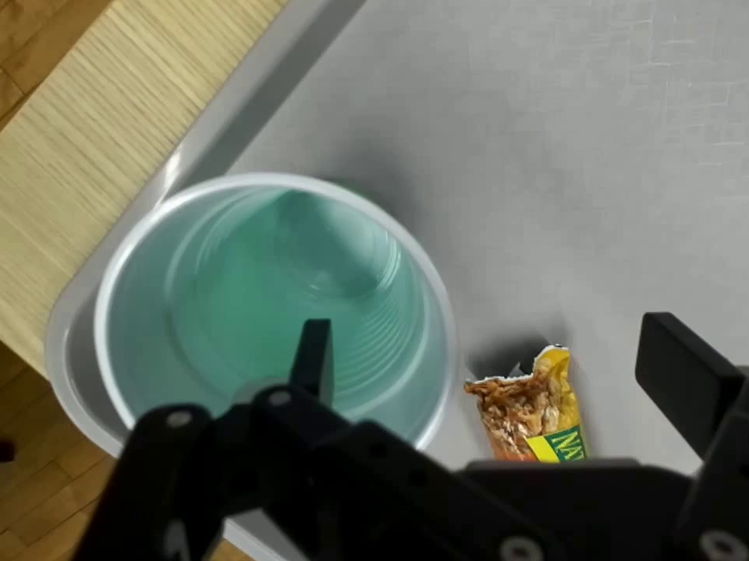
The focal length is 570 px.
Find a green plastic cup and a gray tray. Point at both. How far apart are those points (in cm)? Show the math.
Green plastic cup: at (268, 250), depth ≈ 25.0 cm
Gray tray: at (608, 146), depth ≈ 24.2 cm
Gap across the image ≈ 15.2 cm
Depth gap = 25.0 − 24.2 = 0.8 cm
Total distance = √(gap across the image² + depth gap²) = √(15.2² + 0.8²) = 15.2 cm
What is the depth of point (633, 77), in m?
0.233
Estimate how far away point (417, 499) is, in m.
0.078
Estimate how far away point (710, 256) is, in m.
0.253
